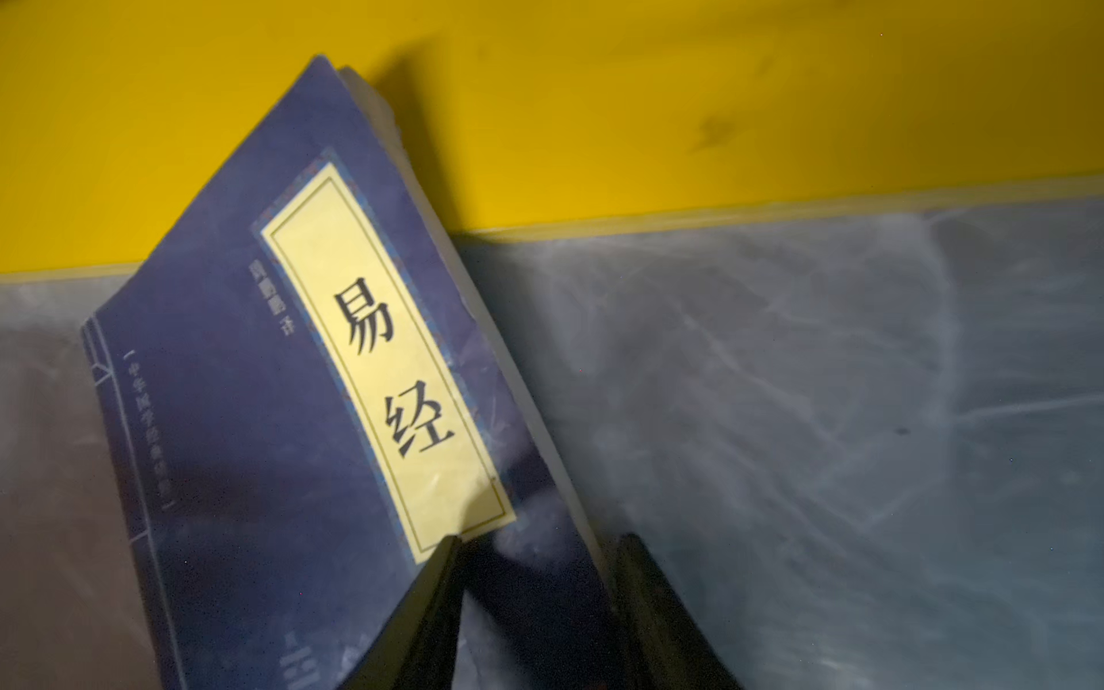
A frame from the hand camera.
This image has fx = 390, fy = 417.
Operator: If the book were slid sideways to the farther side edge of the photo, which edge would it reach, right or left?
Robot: right
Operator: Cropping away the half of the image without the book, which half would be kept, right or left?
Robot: left
